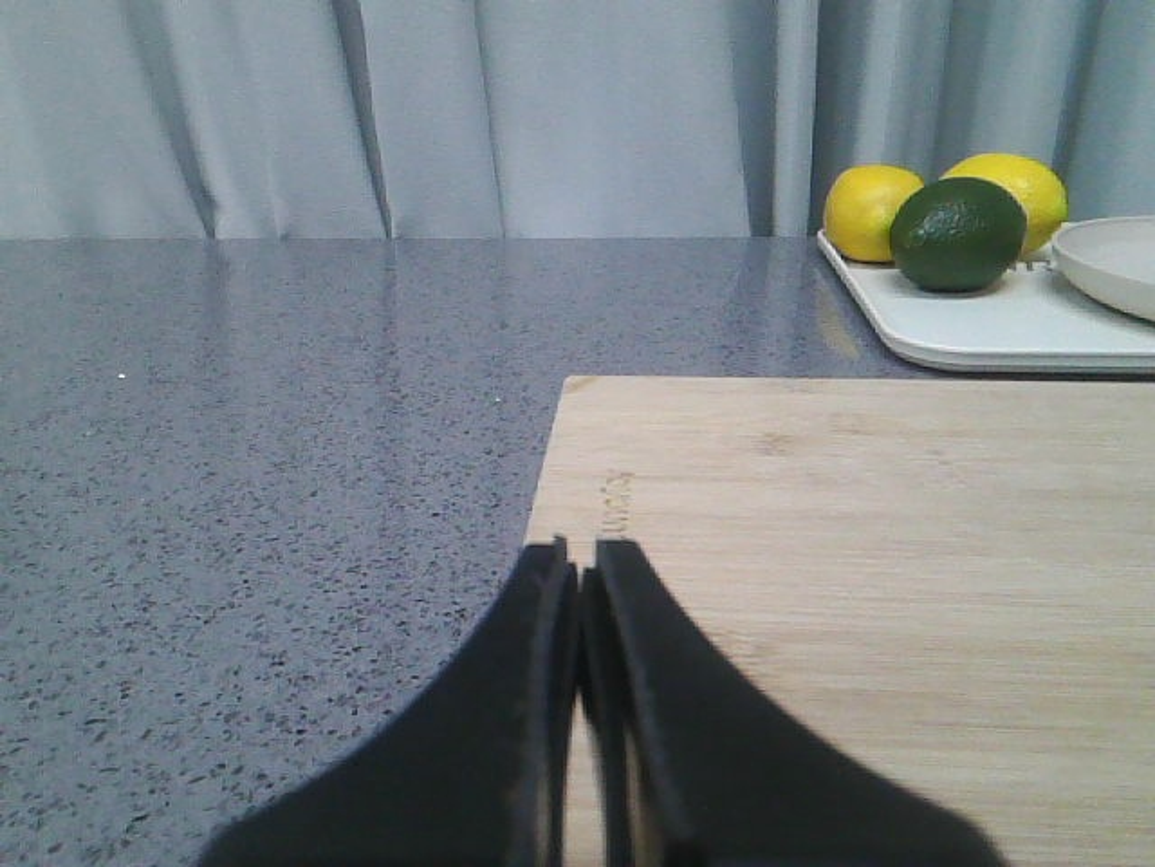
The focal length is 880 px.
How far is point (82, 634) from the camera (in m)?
0.251
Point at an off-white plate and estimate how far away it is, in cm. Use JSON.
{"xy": [1121, 253], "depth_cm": 56.9}
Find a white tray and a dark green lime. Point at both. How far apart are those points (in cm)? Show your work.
White tray: at (1029, 324), depth ≈ 46.7 cm
Dark green lime: at (957, 233), depth ≈ 48.8 cm
Gap in the image plane ≈ 5.9 cm
Depth gap = 48.8 − 46.7 = 2.1 cm
Total distance = √(gap in the image plane² + depth gap²) = √(5.9² + 2.1²) = 6.3 cm
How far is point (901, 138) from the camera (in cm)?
67.6
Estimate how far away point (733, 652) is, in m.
0.215
